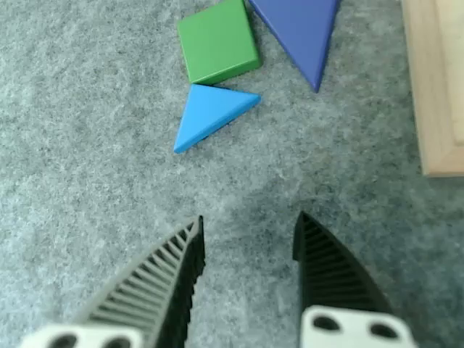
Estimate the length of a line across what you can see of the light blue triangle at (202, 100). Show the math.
Real size ≈ 2.4 cm
Opposite edges: (191, 84), (220, 128)
Size in pixels = √((220 - 191)² + (128 - 84)²) = 53 px
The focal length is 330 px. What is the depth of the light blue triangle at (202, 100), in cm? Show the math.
Depth = focal length · real size / size in pixels = 330 · 2.4 / 53 = 14.9 cm
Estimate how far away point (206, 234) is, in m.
0.148
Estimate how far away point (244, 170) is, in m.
0.148
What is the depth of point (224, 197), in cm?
14.8
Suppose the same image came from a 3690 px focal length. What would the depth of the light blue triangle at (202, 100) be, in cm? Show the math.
Depth = focal length · real size / size in pixels = 3690 · 2.4 / 53 = 167.1 cm
